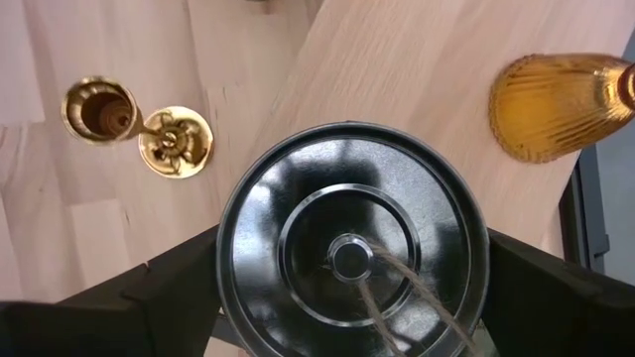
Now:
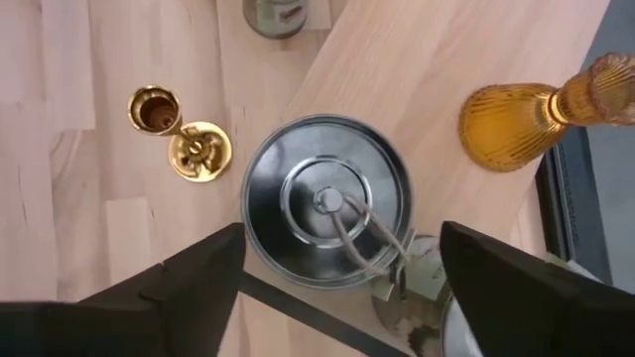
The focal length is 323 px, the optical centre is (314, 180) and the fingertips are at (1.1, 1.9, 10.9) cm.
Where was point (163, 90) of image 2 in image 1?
[107, 83]
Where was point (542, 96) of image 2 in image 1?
[604, 73]
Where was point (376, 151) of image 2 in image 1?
[425, 173]
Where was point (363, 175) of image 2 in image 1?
[406, 212]
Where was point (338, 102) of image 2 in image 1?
[343, 83]
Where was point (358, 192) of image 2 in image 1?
[398, 242]
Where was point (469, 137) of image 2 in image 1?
[502, 119]
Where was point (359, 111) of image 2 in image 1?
[369, 94]
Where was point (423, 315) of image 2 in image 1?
out of view
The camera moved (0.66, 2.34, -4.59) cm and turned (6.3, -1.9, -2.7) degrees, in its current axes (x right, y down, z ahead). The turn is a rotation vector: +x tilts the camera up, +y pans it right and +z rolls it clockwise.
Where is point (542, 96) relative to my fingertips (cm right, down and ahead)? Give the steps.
Match in image 1: (604, 73)
Lens distortion: small
Corrected for the turn = (604, 73) rotated by (-6.3, 1.9, 2.7) degrees = (619, 122)
Disparity in x = 619 - 542 = 77 px
Pixels from centre = 619 - 314 = 305 px
Depth = (focal length * move right - pixels from centre * move ahead) / disparity = (323 * 0.66 - 305 * (-4.59)) / 77 = (213.18 - (-1399.95)) / 77 = 1613.13 / 77 = 20.9 cm
Right of the camera ~ 14.9 cm
Down from the camera ~ -5.5 cm
Offset = (right, down, depth) - fingertips = (14.9, -5.5, 20.9) - (1.1, 1.9, 10.9) = (13.8, -7.4, 10.0) cm
Between the fingers? no
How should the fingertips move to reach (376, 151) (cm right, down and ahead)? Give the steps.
Match in image 1: (425, 173)
Lens distortion: small
Corrected for the turn = (425, 173) rotated by (-6.3, 1.9, 2.7) degrees = (437, 214)
Disparity in y = 214 - 151 = 63 px
Pixels from centre = 214 - 180 = 34 px
Depth = (focal length * move down - pixels from centre * move ahead) / disparity = (323 * 2.34 - 34 * (-4.59)) / 63 = (755.82 - (-156.06)) / 63 = 911.88 / 63 = 14.5 cm
Right of the camera = (x - centre x) * depth / focal length = (376 - 314) * 14.5 / 323 = 2.8 cm
Down from the camera = (y - centre y) * depth / focal length = (151 - 180) * 14.5 / 323 = -1.3 cm
Offset = (right, down, depth) - fingertips = (2.8, -1.3, 14.5) - (1.1, 1.9, 10.9) = (1.7, -3.2, 3.6) cm
Between the fingers? no
